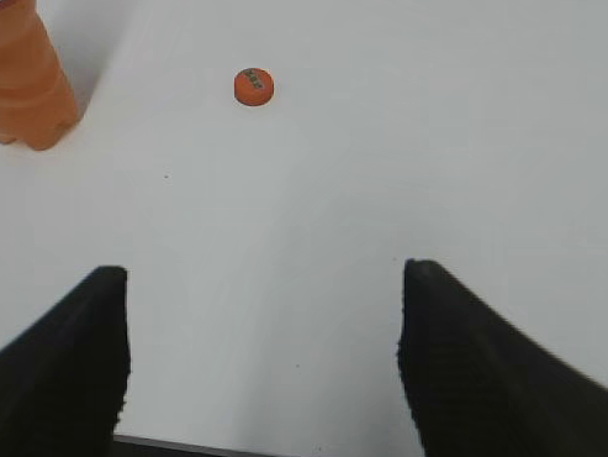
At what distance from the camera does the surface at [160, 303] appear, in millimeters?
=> Somewhere near 360 millimeters.
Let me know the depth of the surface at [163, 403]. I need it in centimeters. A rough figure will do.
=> Depth: 33 centimeters.
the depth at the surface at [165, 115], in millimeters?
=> Approximately 436 millimeters.
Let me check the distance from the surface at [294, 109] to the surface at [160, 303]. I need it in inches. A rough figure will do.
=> Estimated: 7 inches.
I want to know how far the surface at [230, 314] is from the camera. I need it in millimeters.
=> Maybe 361 millimeters.
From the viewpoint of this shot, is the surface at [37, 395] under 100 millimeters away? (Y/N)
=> Y.
